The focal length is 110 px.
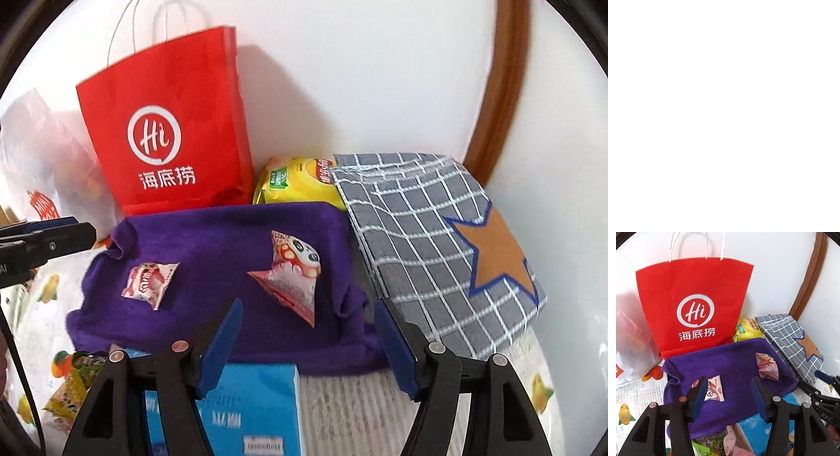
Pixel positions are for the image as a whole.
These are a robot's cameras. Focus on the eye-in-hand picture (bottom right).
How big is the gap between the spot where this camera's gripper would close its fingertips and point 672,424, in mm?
92

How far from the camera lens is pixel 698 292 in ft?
0.606

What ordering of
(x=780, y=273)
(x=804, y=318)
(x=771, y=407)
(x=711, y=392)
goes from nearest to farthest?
1. (x=771, y=407)
2. (x=711, y=392)
3. (x=780, y=273)
4. (x=804, y=318)

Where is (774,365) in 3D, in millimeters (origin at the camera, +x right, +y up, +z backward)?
(131, -58, -273)

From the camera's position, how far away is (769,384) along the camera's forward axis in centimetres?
27.4

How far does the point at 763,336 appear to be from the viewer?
15.79 inches

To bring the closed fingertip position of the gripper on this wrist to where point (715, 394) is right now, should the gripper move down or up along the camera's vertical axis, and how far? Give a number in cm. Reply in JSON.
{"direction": "down", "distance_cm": 7.1}

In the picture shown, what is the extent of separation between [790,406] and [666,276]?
0.778 feet

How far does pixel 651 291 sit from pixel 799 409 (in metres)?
0.255

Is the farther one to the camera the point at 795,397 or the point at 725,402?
the point at 795,397

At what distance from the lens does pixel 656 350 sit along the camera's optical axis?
0.878ft

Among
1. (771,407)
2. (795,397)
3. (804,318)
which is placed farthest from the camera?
(804,318)

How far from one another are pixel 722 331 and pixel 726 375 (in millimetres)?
122

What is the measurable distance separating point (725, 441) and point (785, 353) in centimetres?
30.3

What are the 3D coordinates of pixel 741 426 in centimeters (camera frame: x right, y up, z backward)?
(2.4, -15.1, -14.9)

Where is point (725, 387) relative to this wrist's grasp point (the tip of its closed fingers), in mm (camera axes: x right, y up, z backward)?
(-8, -68, -130)

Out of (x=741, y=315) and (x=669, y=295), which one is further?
(x=741, y=315)

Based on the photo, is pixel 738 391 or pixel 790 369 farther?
pixel 790 369

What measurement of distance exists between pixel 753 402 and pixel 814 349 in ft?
1.315

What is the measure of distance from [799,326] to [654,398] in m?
0.662

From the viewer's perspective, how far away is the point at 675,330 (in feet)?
0.746

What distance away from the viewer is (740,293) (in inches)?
8.62

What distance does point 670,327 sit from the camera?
0.217 m

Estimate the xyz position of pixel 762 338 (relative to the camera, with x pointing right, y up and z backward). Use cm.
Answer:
(12.5, 2.1, -37.0)

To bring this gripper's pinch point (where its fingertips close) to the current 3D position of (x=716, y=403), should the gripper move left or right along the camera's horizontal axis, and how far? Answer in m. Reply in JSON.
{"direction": "left", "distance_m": 0.031}

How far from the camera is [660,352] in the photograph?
0.827 feet

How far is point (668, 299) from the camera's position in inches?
6.57
